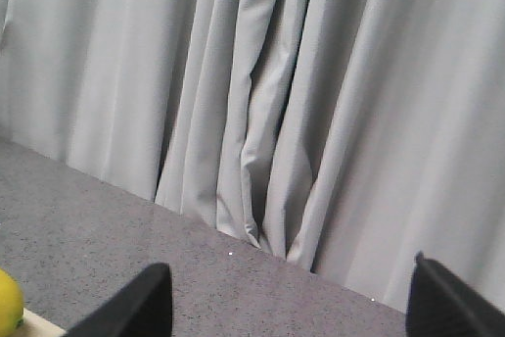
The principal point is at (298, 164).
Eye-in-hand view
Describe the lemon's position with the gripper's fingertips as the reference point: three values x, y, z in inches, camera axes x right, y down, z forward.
(-9.4, 3.0, 10.8)
